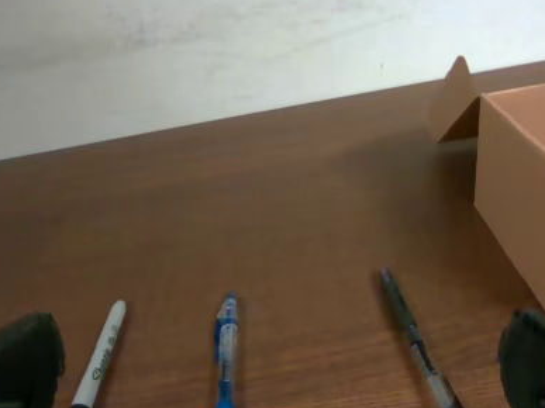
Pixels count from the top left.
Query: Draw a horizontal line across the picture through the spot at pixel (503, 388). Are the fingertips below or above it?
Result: The fingertips appear above the spot at pixel (503, 388) in the picture.
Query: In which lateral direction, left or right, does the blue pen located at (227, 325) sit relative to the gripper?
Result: Left, judging by the image.
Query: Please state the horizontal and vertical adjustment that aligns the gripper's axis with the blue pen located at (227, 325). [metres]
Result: You'd move 0.039 metres to the left and 0.156 metres down.
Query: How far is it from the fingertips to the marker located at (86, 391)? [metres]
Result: approx 0.241 metres
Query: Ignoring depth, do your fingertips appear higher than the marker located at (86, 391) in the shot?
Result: Yes.
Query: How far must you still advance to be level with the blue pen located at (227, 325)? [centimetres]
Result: Estimated 16.0 centimetres.
